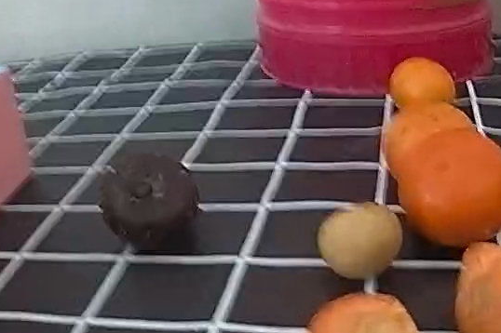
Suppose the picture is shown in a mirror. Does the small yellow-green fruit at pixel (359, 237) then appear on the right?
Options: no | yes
no
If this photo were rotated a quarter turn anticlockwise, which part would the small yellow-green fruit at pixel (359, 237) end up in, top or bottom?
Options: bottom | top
top
